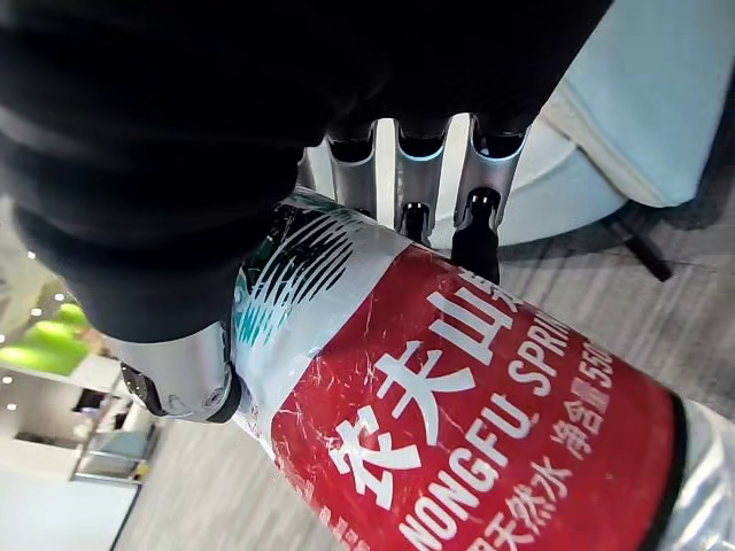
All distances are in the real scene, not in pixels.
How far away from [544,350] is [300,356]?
5.5 centimetres

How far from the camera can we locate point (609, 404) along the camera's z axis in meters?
0.069

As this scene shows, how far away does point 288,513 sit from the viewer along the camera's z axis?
1.126m

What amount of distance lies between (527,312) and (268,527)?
56.52 inches

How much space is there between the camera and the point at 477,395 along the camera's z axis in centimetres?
7.1

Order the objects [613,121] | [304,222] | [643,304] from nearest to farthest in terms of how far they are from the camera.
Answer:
[304,222] → [613,121] → [643,304]

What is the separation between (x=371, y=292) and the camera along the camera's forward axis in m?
0.084

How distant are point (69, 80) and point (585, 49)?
15.30 inches

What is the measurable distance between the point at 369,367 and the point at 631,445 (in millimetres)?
51

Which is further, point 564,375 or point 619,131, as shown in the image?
point 619,131

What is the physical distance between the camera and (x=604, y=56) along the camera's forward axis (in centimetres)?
30.6

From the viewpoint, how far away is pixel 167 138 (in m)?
0.044

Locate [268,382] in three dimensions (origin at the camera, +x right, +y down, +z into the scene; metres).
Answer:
(-0.021, 0.023, 0.082)

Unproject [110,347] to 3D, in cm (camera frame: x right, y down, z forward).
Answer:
(-5.2, 1.3, 7.3)

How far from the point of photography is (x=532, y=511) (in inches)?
2.44

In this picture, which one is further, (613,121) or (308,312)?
(613,121)

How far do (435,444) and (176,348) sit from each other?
5.6cm

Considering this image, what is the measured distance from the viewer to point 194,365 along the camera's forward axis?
7.6 centimetres

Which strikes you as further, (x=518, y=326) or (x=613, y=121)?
(x=613, y=121)

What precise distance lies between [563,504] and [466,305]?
0.042m

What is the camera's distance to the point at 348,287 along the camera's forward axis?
0.277 ft

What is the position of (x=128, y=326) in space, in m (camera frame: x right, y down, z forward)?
(-0.042, 0.007, 0.063)

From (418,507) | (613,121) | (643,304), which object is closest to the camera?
(418,507)
